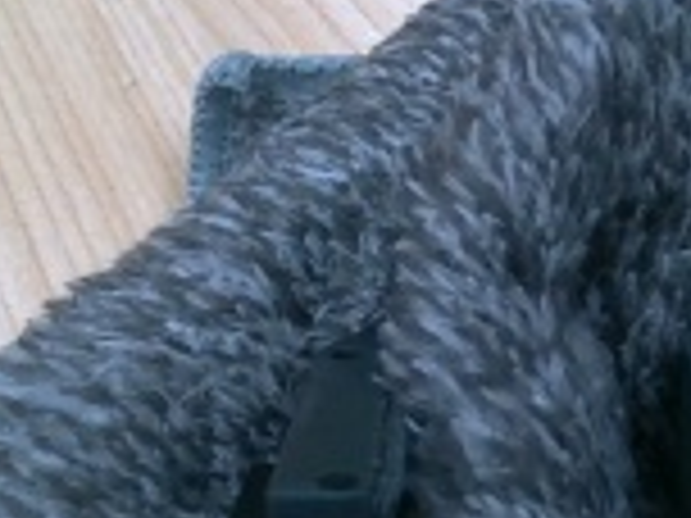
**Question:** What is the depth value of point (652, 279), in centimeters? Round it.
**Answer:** ~10 cm

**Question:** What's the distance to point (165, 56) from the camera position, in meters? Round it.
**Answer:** ~0.15 m

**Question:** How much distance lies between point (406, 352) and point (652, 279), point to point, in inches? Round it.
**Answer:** ~1 in

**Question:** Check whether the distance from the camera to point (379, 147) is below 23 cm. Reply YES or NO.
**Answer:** YES

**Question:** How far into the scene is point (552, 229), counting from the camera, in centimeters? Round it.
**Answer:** ~9 cm

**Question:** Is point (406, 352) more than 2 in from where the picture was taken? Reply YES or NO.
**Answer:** YES

